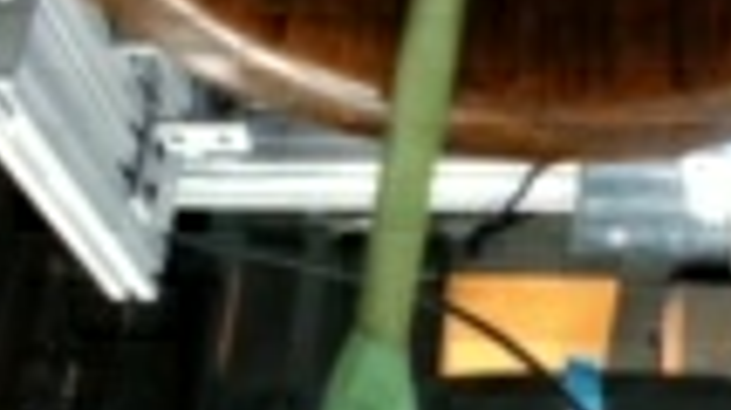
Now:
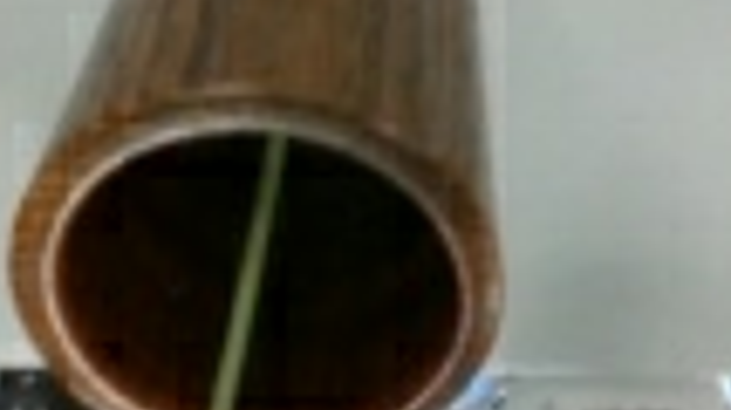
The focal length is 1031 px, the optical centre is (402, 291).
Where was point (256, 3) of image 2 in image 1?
out of view
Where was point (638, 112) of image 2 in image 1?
out of view
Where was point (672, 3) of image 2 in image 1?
out of view
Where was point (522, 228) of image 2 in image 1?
out of view
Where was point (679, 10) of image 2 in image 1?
out of view
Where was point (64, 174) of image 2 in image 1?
out of view
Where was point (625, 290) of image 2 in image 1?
out of view
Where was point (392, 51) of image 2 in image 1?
out of view
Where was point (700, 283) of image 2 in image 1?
out of view
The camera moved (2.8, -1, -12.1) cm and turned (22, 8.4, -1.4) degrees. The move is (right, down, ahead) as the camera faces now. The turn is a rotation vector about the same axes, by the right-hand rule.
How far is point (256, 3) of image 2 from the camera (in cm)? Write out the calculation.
Match in image 1: out of view, so can't triangulate
Depth by eye: about 18.0 cm
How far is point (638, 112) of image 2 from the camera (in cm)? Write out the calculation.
Match in image 1: out of view, so can't triangulate
Depth by eye: about 33.3 cm
